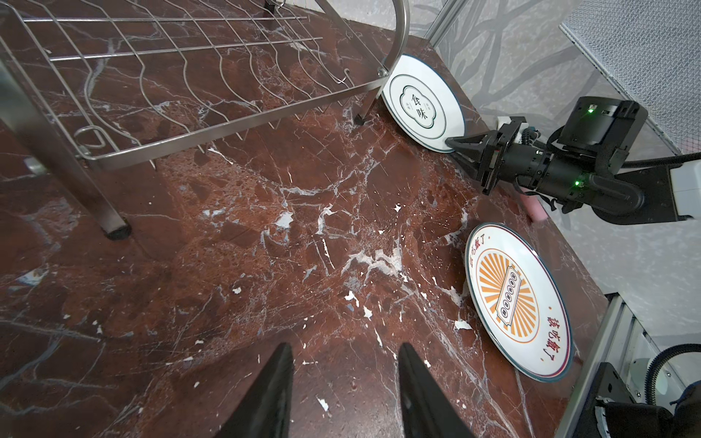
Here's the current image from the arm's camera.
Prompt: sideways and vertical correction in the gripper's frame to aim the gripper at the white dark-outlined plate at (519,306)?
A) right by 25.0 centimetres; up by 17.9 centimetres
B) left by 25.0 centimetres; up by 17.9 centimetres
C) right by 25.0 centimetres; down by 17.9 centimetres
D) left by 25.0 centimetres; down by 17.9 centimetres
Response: C

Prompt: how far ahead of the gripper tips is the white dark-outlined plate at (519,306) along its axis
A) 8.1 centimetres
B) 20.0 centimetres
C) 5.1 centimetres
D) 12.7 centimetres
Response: B

